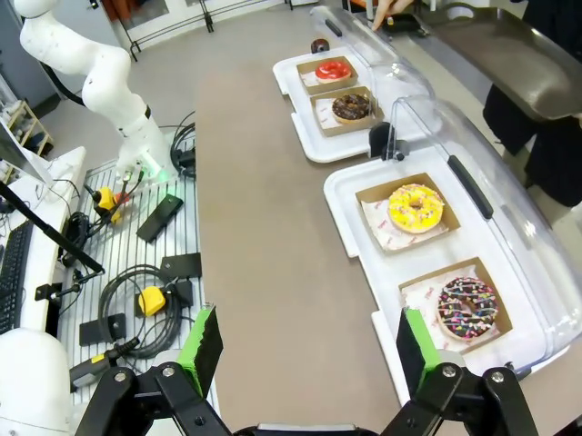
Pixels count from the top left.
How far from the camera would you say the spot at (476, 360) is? 0.391 meters.
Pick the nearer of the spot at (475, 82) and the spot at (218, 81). The spot at (218, 81).
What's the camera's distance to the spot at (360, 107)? 0.698 meters.
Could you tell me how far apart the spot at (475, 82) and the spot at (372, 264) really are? 2.388 meters.
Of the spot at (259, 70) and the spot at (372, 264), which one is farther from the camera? The spot at (259, 70).
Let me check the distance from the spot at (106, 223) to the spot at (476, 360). 0.939 meters.
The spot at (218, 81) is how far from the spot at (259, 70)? 0.132 meters.
